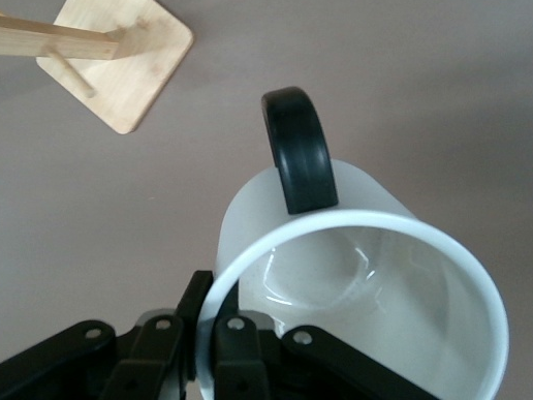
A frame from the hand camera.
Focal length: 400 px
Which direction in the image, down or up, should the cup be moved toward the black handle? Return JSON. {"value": "up"}
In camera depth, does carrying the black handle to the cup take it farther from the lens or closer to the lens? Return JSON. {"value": "farther"}
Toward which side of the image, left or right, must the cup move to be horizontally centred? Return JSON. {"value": "left"}
